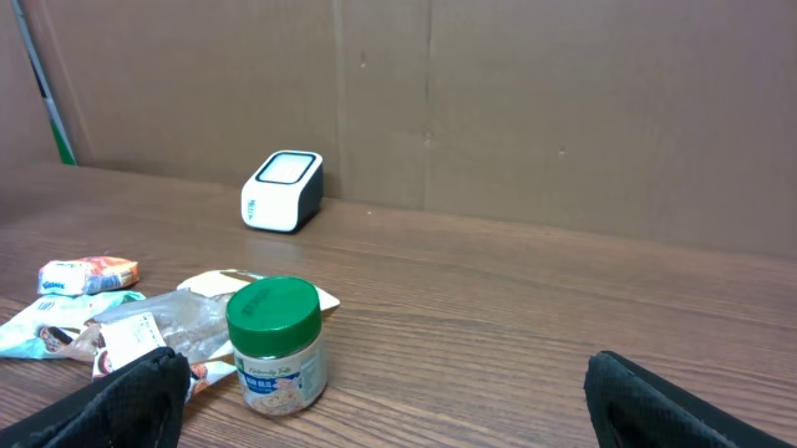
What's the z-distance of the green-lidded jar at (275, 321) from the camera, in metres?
0.274 m

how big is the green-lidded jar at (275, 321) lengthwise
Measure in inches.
4.0 in

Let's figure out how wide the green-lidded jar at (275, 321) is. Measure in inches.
2.4 in

